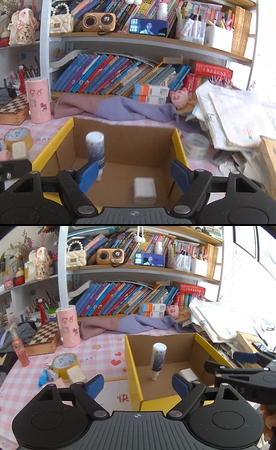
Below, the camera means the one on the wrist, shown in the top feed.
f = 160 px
### Tell me how far into the scene the white eraser block at [19, 150] sits, measured from the camera.
Roughly 32.9 centimetres

### Work out how far the point at [175, 52] is from the camera's viewpoint.
Roughly 79.5 centimetres

### am i right that the point at [147, 33] is further from camera than the white charger block at [144, 190]
Yes

### Estimate the distance between the camera and the point at [75, 199].
Roughly 5.9 centimetres

### Depth estimate for the yellow-rimmed cardboard box at [178, 144], please.
Roughly 30.3 centimetres

